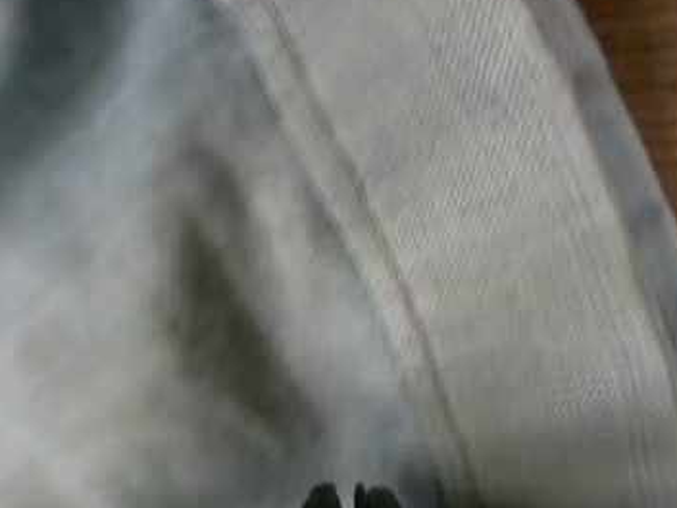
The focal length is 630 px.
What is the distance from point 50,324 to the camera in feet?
0.407

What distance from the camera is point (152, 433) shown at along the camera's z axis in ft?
0.390

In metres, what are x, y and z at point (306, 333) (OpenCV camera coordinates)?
(-0.005, 0.014, 0.106)

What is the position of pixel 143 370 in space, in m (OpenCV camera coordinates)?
(-0.036, 0.022, 0.117)

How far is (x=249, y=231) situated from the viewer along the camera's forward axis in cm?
10.6

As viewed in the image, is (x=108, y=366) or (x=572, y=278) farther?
(x=108, y=366)

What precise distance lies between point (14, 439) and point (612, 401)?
11.9 cm

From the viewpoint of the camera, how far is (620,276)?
82 millimetres

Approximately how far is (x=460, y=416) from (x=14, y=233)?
0.091m

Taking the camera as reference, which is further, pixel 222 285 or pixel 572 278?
pixel 222 285

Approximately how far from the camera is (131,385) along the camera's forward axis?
0.119 m

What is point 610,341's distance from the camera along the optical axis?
84mm

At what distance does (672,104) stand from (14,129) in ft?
0.359

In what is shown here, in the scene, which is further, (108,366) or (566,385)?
(108,366)

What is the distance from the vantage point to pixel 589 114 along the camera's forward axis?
81mm

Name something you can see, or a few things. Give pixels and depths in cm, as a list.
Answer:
- cloth (137, 229): 11.2 cm

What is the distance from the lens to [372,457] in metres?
0.106

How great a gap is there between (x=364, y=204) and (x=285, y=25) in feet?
0.096
